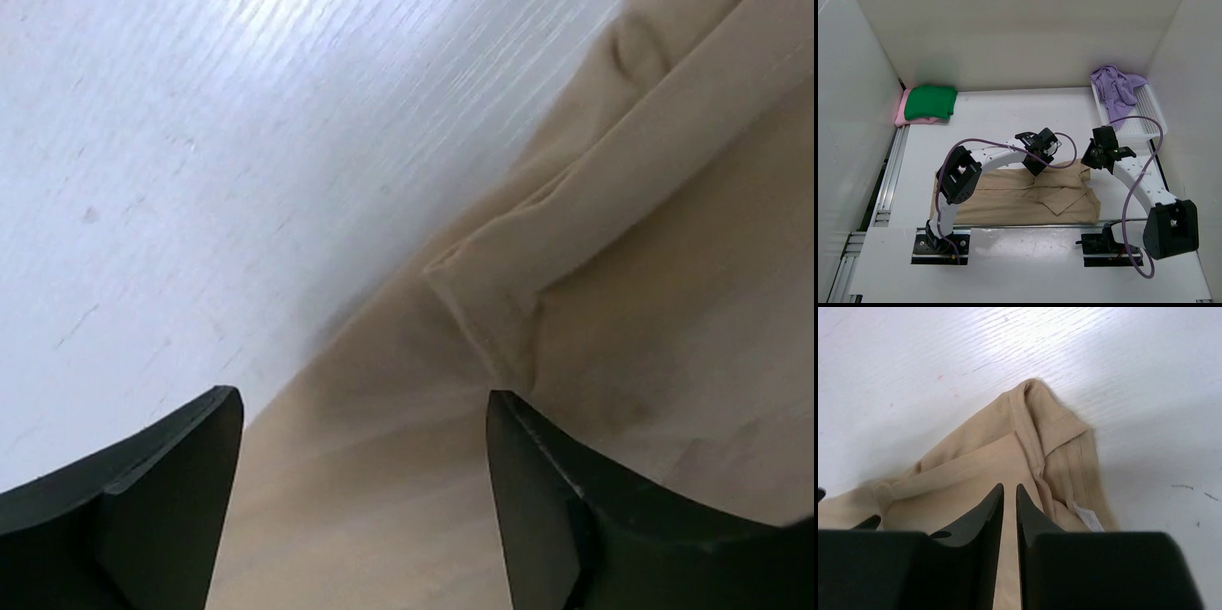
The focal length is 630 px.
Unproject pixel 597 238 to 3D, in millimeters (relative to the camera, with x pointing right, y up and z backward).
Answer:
(42, 14, -139)

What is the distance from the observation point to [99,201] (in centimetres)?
17.1

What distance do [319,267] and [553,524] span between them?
0.332ft

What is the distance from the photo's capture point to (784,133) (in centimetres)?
12.9

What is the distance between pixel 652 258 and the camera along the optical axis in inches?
5.63

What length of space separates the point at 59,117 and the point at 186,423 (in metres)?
0.098

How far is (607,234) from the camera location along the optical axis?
13.9 centimetres

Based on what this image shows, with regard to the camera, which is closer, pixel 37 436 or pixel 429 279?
pixel 429 279

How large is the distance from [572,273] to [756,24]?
5.9 cm

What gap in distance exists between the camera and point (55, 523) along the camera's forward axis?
68 mm

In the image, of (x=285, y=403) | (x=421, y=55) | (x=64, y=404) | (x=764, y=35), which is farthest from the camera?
(x=64, y=404)

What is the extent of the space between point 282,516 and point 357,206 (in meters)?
0.111

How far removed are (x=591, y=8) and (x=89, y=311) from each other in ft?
0.525

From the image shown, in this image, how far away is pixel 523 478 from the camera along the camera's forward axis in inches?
4.29

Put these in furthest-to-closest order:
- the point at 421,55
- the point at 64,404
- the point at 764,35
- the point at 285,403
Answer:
the point at 64,404, the point at 285,403, the point at 421,55, the point at 764,35

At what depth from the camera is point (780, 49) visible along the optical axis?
0.119 metres

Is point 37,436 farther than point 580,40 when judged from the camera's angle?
Yes

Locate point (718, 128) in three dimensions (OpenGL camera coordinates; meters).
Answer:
(0.061, 0.035, -0.126)

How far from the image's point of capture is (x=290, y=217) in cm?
16.5

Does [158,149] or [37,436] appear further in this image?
[37,436]

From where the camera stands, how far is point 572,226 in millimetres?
137

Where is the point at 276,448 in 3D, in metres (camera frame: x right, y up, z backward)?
(-0.041, -0.045, -0.194)

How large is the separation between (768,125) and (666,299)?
0.134 ft
